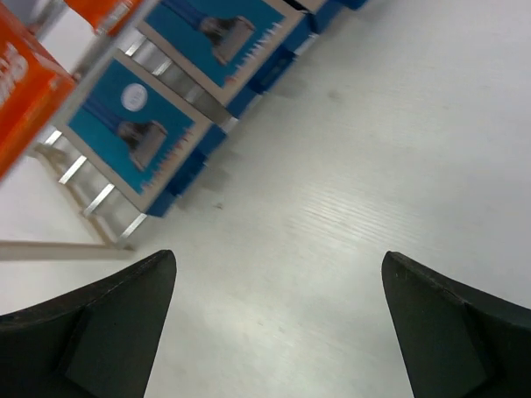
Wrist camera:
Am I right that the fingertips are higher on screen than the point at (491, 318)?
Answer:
Yes
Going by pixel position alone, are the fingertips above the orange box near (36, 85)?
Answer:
No
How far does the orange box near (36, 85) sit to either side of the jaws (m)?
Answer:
Left by 0.129 metres
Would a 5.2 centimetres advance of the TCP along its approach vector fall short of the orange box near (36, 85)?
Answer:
Yes
